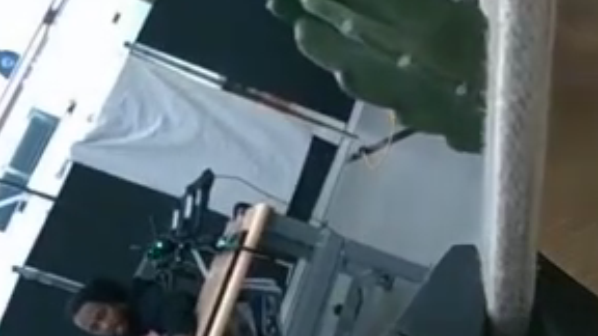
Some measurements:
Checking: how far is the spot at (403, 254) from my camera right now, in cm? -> 369 cm
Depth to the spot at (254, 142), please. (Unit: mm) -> 5082 mm
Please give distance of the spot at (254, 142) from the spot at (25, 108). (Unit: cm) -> 146 cm
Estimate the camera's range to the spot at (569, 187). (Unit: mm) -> 130 mm
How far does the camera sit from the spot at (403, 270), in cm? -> 301 cm
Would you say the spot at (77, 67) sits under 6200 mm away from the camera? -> Yes
